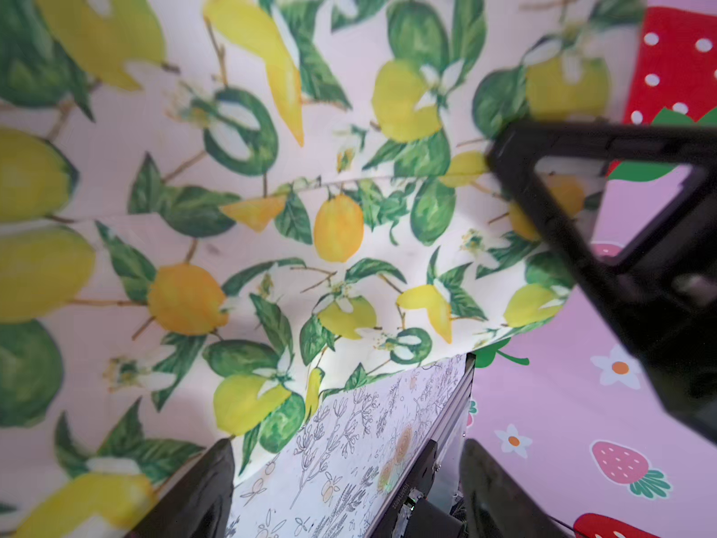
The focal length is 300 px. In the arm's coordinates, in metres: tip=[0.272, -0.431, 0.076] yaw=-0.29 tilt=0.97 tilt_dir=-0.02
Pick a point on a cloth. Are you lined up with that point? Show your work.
Cloth: pixel (227, 228)
Where the gripper would land if lowered straight down: (268, 412)
Error right in the picture ≈ -0.011 m
Error up in the picture ≈ 0.065 m
Picture right, in the arm's axes = (cos(yaw), sin(yaw)) = (cos(-0.29), sin(-0.29)) = (0.958, -0.286)
Picture up, in the arm's axes = (-sin(yaw), cos(yaw)) = (0.286, 0.958)
Move = error right · picture right + error up · picture up = -0.011 · (0.958, -0.286) + 0.065 · (0.286, 0.958) = (0.008, 0.065) m
New position = tip + move = (0.272, -0.431) + (0.008, 0.065) = (0.280, -0.366) m
Distance to move = √(0.008² + 0.065²) = 0.065 m
Lined up (within 0.02 m)? 0.065 ≥ 0.02, so no
